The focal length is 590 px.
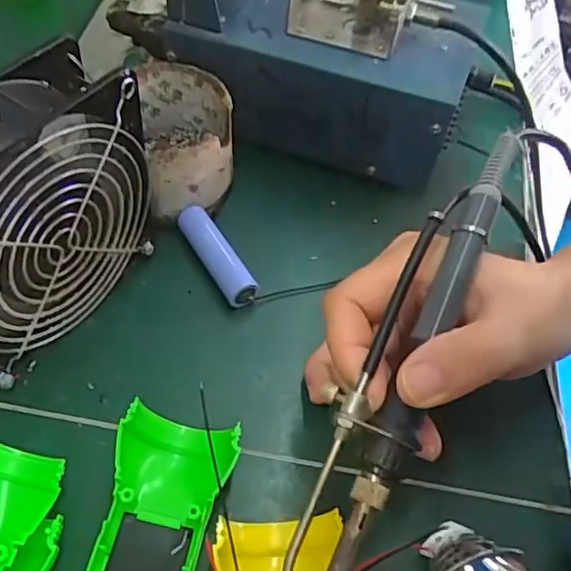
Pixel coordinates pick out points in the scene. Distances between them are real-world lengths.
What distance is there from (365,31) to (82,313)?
9.13 inches

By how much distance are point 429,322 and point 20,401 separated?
0.634 feet

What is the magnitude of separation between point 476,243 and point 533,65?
101.4 centimetres

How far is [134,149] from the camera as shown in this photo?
268 mm

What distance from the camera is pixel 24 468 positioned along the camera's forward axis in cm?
24.0

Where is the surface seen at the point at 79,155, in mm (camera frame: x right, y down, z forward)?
(-84, -52, 239)

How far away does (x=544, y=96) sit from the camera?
46.56 inches

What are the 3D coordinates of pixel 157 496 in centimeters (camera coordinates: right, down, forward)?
(-5.4, 9.0, 24.5)

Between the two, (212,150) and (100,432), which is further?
(212,150)

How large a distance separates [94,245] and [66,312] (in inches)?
1.51

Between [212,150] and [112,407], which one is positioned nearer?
[112,407]

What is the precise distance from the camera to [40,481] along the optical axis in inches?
9.34

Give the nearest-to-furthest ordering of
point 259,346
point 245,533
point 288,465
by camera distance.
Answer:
point 245,533 → point 288,465 → point 259,346

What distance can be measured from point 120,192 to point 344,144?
15.5 centimetres

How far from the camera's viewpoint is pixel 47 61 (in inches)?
9.80

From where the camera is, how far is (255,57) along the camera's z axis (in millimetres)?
351

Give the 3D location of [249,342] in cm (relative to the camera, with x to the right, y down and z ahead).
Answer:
(-1.9, 3.0, 31.1)

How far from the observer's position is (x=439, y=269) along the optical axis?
0.798 ft

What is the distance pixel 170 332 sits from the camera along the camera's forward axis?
311mm

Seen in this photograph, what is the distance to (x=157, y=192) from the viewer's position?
1.072 ft

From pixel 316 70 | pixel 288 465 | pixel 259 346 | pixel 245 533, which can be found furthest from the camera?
pixel 316 70

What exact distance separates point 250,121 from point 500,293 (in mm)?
210
